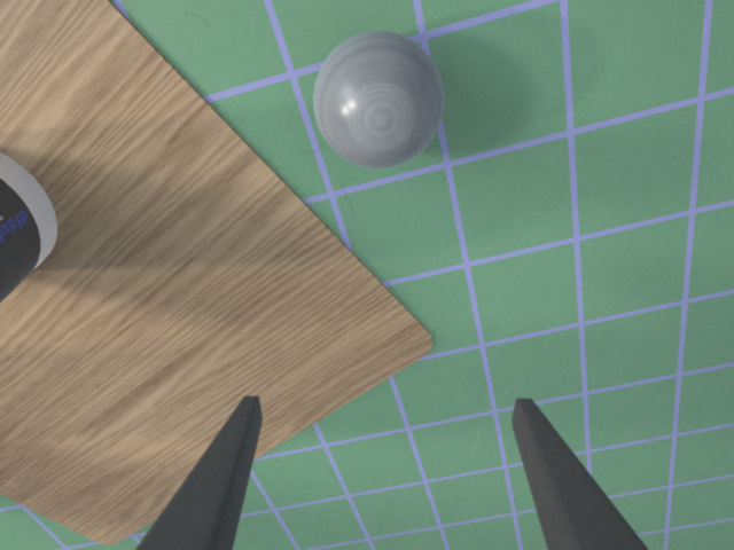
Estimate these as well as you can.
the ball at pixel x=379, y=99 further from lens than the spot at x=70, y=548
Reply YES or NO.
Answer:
NO.
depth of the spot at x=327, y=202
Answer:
Roughly 0.236m.
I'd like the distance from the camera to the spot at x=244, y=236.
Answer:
About 0.242m.
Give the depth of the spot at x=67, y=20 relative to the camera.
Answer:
0.192m or so.
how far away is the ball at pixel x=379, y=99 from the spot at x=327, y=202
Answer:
Straight line: 0.077m.
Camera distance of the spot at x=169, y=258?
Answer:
0.247m or so.
